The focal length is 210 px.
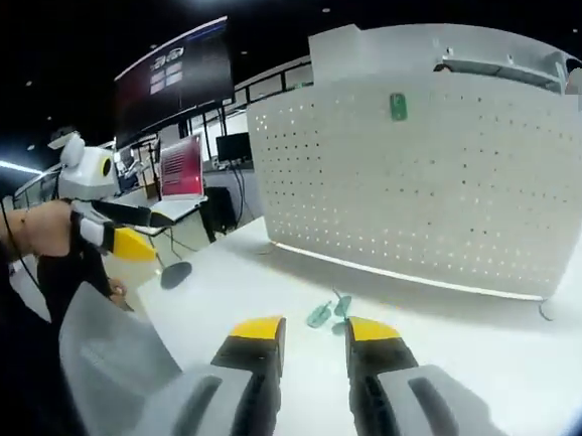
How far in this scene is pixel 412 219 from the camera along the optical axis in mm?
311

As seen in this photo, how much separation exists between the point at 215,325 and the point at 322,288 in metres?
0.213

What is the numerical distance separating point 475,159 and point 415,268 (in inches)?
8.77

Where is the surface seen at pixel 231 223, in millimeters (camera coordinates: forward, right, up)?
(2769, -800, -67)

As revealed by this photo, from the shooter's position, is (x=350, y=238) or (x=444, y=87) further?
(x=350, y=238)

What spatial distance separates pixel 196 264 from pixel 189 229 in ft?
9.670

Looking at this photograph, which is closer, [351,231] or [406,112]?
[406,112]

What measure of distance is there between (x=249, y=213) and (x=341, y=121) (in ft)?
8.426

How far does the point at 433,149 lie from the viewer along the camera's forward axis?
24.8cm

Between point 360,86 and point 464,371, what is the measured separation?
1.477 feet

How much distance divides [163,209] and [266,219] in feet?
1.556

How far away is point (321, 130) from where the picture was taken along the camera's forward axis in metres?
0.357

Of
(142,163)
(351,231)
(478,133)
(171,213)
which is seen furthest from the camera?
(142,163)

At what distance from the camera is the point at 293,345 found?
277 millimetres

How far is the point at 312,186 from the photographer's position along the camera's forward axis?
0.421m

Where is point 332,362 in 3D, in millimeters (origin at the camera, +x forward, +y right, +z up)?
(237, 52, -197)

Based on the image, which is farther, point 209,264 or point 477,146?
point 209,264

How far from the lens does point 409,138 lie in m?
0.267

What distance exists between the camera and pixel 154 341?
0.947ft

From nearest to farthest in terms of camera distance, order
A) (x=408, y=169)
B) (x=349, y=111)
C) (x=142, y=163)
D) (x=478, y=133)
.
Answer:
(x=478, y=133)
(x=408, y=169)
(x=349, y=111)
(x=142, y=163)

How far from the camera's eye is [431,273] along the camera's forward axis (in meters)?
0.318

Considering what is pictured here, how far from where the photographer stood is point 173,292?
428 mm

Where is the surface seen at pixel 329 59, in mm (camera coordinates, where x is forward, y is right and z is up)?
(2261, 464, 2139)
